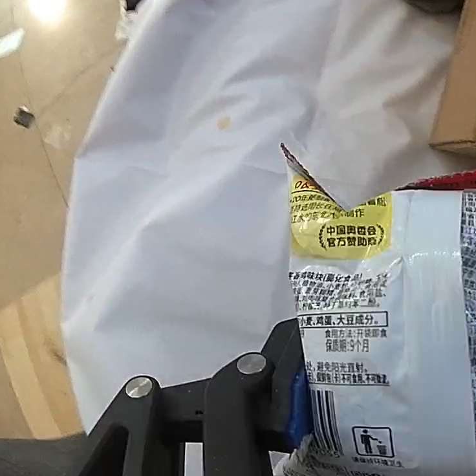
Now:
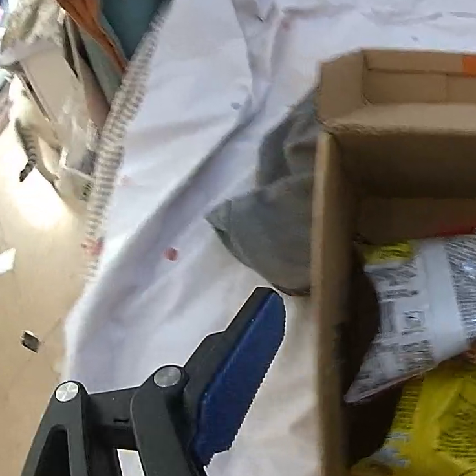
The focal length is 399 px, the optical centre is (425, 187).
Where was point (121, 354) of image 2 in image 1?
[206, 30]
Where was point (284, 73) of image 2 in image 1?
out of view
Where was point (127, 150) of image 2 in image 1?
out of view
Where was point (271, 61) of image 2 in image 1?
out of view
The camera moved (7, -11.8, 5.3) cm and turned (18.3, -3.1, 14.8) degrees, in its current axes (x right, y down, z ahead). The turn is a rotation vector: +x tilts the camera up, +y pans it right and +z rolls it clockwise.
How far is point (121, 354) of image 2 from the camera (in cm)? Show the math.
In image 1: (206, 30)
Lens distortion: too large to triangulate
Depth ≈ 21.8 cm
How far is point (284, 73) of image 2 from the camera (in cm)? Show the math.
In image 1: out of view, so can't triangulate
Depth ≈ 41.2 cm
